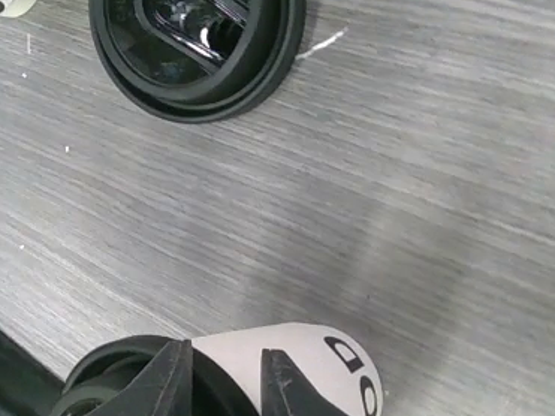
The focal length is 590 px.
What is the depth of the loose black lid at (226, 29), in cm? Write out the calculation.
Actual size ≈ 8.5 cm
Edge pixels: (92, 29), (302, 29)
Size in pixels = 302 − 92 = 210 px
Depth = focal length × actual size ÷ size in pixels = 590 × 8.5 ÷ 210 = 23.9 cm
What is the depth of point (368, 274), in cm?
24.4
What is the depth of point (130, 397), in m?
0.105
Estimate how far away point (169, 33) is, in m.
0.233
